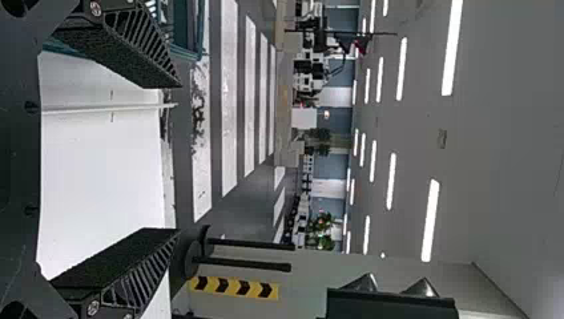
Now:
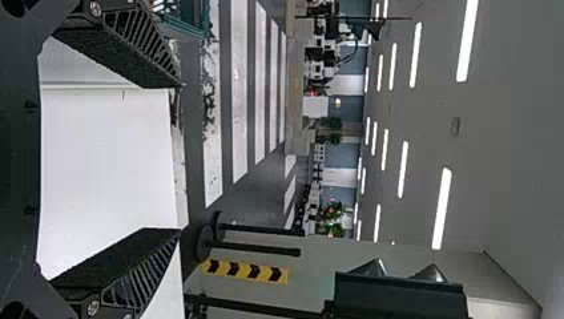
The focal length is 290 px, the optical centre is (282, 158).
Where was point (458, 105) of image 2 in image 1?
[443, 118]
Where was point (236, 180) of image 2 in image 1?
[225, 192]
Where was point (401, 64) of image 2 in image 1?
[387, 77]
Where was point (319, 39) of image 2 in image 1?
[308, 52]
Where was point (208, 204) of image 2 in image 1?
[196, 218]
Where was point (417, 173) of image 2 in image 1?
[405, 184]
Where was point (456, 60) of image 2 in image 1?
[441, 74]
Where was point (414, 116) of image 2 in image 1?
[401, 128]
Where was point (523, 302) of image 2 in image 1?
[511, 313]
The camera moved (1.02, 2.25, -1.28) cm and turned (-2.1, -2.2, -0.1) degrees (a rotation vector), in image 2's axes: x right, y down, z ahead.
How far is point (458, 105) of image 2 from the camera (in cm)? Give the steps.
Match in image 1: (443, 118)
Lens distortion: small
Corrected for the turn = (443, 118) rotated by (2.1, 2.2, 0.1) degrees = (459, 106)
Disparity in x = 459 - 458 = 1 px, too small to triangulate
Depth by eye ≈ 372.6 cm
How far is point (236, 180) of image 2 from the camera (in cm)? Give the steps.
Match in image 1: (225, 192)
Lens distortion: small
Corrected for the turn = (225, 192) rotated by (2.1, 2.2, 0.1) degrees = (237, 181)
Disparity in x = 237 - 236 = 1 px, too small to triangulate
Depth by eye ≈ 341.4 cm
